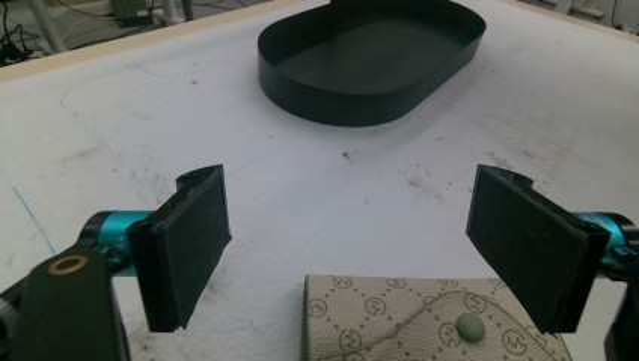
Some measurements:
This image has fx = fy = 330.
How far are the pale snap button @ column 469, row 328 and the pouch @ column 422, row 322 from each other (centimetres)? Number only. -> 1.8
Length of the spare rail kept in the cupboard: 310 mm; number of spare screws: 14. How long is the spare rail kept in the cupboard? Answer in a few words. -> 310 mm long
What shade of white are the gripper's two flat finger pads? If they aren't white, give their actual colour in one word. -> Black
Compare pixel column 407, row 229 with the pouch @ column 422, row 322: which one is closer to the camera? -> pouch @ column 422, row 322
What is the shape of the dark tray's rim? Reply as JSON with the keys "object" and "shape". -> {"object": "dark tray", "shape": "oval with rounded ends"}
What is the depth value of pixel column 249, row 173 (centimetres)? Number only. -> 22.0
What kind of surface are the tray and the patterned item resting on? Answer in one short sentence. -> They are resting on a white tabletop with scuffs and dirty marks.
